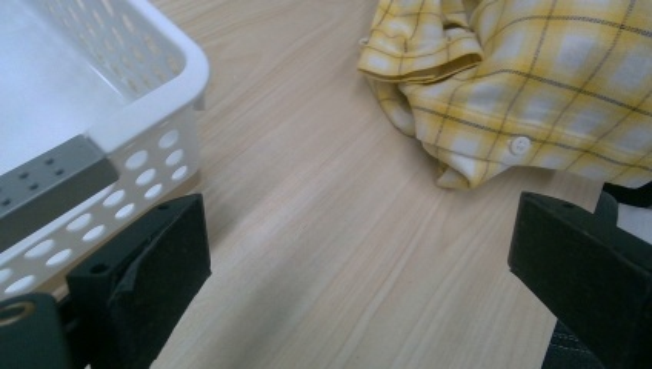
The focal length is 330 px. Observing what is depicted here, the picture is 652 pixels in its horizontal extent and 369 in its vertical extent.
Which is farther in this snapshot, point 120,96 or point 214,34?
point 214,34

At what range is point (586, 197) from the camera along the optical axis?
0.751 ft

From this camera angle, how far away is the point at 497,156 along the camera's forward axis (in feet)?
0.59

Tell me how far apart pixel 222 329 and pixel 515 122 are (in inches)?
6.88

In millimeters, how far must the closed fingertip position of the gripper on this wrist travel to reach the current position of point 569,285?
62

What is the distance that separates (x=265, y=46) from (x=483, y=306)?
20.9cm

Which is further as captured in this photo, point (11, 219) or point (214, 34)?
point (214, 34)

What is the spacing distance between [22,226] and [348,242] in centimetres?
12.9

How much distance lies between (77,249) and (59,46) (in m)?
0.13

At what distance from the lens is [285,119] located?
204 millimetres

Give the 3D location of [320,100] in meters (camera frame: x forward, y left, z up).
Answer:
(0.217, 0.004, 0.055)

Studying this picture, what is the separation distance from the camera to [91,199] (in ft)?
0.40

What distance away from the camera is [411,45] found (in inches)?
9.02

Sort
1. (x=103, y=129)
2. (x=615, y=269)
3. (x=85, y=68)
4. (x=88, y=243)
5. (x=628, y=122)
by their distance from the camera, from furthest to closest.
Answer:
1. (x=85, y=68)
2. (x=628, y=122)
3. (x=88, y=243)
4. (x=103, y=129)
5. (x=615, y=269)

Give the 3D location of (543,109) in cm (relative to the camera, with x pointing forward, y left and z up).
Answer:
(16.9, -11.1, 3.8)

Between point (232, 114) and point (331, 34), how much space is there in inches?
4.17

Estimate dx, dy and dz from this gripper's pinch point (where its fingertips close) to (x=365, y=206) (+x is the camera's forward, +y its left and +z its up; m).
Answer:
(0.074, -0.012, -0.005)

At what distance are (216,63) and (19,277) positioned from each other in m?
0.15

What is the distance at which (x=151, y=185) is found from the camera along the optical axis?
0.14 m

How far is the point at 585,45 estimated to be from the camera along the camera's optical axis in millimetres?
153

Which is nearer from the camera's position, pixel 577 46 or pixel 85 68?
pixel 577 46

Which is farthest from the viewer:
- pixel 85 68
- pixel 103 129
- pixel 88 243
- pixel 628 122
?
pixel 85 68

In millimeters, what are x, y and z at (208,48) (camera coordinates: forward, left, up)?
(217, 77, 89)

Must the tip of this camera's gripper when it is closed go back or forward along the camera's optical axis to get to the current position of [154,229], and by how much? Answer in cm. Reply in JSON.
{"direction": "back", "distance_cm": 4.2}

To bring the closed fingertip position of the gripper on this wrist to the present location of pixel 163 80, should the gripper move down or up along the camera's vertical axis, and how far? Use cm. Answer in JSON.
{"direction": "up", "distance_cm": 5.3}

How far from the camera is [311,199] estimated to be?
183 mm

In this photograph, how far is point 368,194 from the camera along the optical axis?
19.2cm
